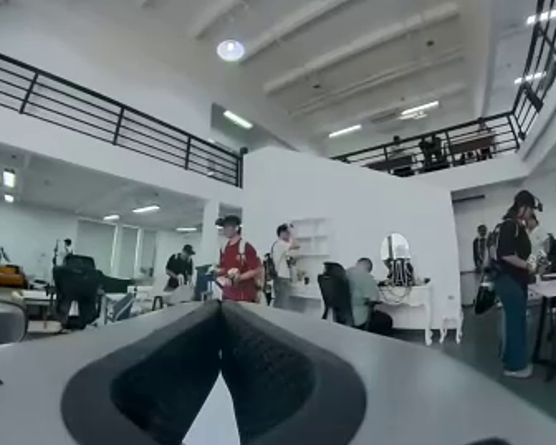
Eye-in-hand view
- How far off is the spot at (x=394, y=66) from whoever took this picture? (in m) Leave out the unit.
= 5.315
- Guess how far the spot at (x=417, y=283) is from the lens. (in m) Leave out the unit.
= 3.129
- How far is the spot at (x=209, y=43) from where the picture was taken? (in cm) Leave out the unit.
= 453.5
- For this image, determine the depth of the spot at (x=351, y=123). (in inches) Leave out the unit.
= 283.2
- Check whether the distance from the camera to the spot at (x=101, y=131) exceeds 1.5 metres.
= Yes.
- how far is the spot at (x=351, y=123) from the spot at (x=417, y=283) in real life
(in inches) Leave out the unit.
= 218.0
